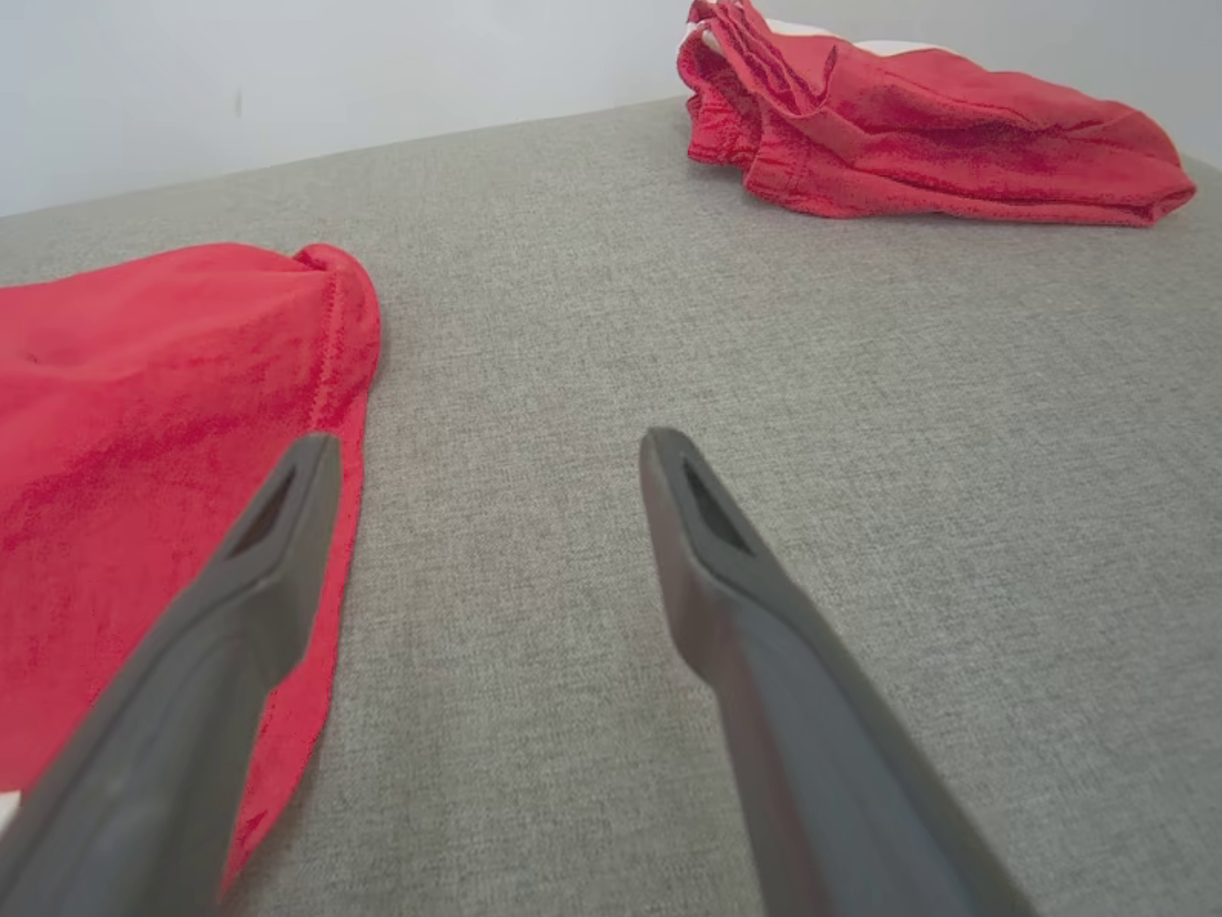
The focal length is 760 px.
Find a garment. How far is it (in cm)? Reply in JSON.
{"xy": [866, 128], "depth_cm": 26.9}
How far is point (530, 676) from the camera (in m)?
0.163
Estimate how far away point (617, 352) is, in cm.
23.6
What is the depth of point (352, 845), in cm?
14.3
